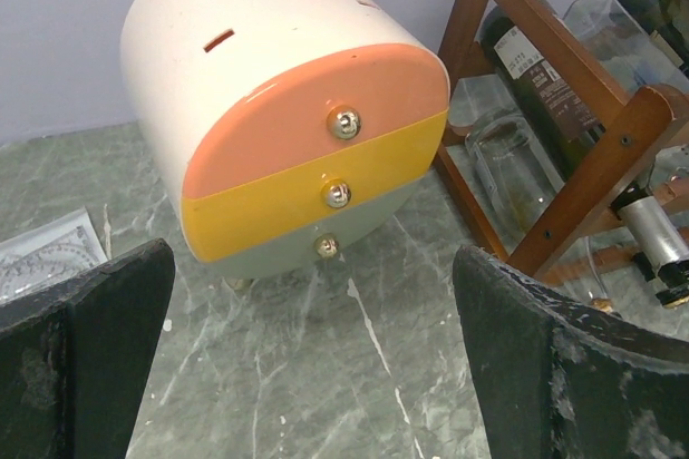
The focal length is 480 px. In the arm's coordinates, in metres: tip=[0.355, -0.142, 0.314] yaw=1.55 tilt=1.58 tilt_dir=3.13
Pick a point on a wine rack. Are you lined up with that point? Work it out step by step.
Wine rack: pixel (656, 119)
Spot straight below the gripper: (286, 456)
Gap right in the image ≈ 0.198 m
Gap up in the image ≈ 0.130 m
Image right, in the arm's axes = (cos(yaw), sin(yaw)) = (cos(1.55), sin(1.55)) = (0.021, 1.000)
Image up, in the arm's axes = (-sin(yaw), cos(yaw)) = (-1.000, 0.021)
Move = gap right × image right + gap up × image up = 0.198 × (0.021, 1.000) + 0.130 × (-1.000, 0.021) = (-0.126, 0.201) m
Target = tip + move = (0.355, -0.142) + (-0.126, 0.201) = (0.229, 0.059) m
Distance to move = √((-0.126)² + 0.201²) = 0.237 m
Lined up (within 0.02 m)? 0.237 ≥ 0.02, so no
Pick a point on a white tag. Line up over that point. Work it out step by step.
White tag: pixel (521, 57)
Spot straight below the gripper: (286, 456)
Gap right in the image ≈ 0.186 m
Gap up in the image ≈ 0.293 m
Image right, in the arm's axes = (cos(yaw), sin(yaw)) = (cos(1.55), sin(1.55)) = (0.021, 1.000)
Image up, in the arm's axes = (-sin(yaw), cos(yaw)) = (-1.000, 0.021)
Move = gap right × image right + gap up × image up = 0.186 × (0.021, 1.000) + 0.293 × (-1.000, 0.021) = (-0.289, 0.192) m
Target = tip + move = (0.355, -0.142) + (-0.289, 0.192) = (0.066, 0.050) m
Distance to move = √((-0.289)² + 0.192²) = 0.347 m
Already lined up (within 0.02 m)? 0.347 ≥ 0.02, so no
